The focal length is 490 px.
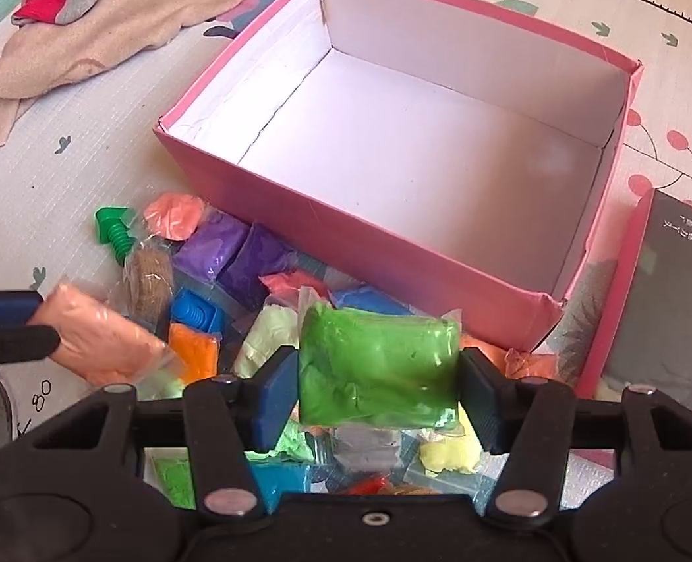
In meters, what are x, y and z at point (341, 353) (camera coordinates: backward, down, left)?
(-0.139, 0.021, 0.001)

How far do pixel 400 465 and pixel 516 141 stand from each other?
0.277m

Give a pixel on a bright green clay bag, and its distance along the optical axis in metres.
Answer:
[377, 366], 0.138 metres

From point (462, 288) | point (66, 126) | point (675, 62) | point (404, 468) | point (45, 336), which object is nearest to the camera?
point (45, 336)

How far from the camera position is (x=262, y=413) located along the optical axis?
0.327 feet

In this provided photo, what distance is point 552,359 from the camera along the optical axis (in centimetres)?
31.3

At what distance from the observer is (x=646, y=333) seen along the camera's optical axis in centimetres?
28.7

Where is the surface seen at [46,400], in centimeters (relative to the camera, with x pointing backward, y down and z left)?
(-36.1, 10.7, 26.0)

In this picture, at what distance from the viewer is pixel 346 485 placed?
0.310 metres

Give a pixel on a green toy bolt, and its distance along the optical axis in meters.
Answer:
[113, 228], 0.387 meters

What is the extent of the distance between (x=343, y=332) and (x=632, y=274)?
26.0 centimetres

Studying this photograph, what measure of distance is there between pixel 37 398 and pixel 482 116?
1.533 feet

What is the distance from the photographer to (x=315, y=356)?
0.140m

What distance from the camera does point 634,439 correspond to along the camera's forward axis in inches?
2.69

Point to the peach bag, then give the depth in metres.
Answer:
[101,337], 0.179 metres

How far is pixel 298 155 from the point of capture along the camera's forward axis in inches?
16.24

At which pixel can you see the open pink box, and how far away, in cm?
(374, 241), 27.3 cm

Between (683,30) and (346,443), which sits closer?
(346,443)

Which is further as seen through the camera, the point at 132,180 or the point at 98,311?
the point at 132,180

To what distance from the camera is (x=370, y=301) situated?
0.324m

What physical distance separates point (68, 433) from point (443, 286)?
0.232m
